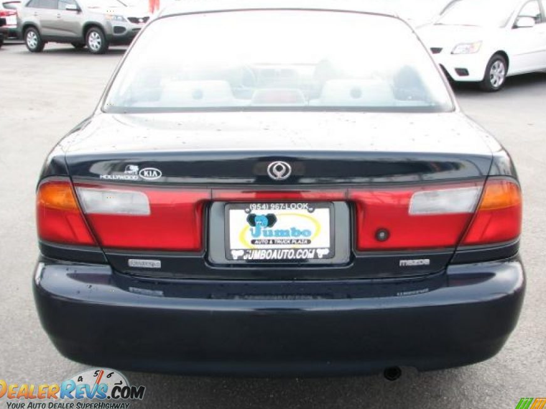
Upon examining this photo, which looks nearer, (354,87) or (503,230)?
(503,230)

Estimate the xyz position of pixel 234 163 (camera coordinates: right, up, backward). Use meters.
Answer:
(-0.13, 0.13, -2.10)

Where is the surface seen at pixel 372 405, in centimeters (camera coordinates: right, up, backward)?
(41, -83, -268)

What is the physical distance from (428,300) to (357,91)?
115 centimetres

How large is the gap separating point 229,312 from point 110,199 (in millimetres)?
549

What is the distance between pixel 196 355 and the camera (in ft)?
7.13

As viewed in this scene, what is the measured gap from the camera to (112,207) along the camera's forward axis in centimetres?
219

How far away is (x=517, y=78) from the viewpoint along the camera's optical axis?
13037 mm

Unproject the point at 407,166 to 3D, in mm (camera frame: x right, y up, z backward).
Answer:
(440, 123, -2133)

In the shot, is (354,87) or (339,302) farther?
(354,87)

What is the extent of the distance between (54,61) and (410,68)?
14374mm

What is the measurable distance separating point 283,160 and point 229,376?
0.76 metres

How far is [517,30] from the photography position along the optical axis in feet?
35.8

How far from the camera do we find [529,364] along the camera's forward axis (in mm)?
2969

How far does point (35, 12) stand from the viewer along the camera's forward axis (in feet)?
59.6

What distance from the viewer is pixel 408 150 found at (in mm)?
2166

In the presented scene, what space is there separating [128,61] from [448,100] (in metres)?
1.53

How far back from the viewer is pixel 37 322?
11.1ft

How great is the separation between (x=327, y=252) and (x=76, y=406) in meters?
1.33

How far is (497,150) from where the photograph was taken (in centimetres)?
230
